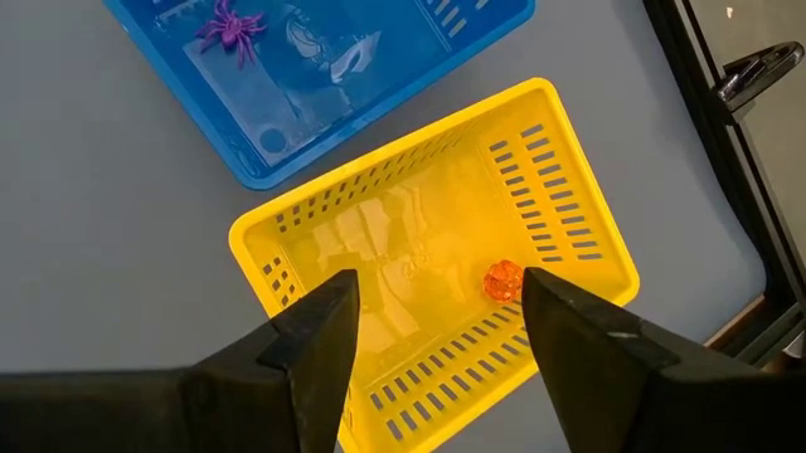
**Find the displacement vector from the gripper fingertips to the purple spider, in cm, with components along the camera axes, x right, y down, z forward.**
(-9.0, -11.3, 8.7)

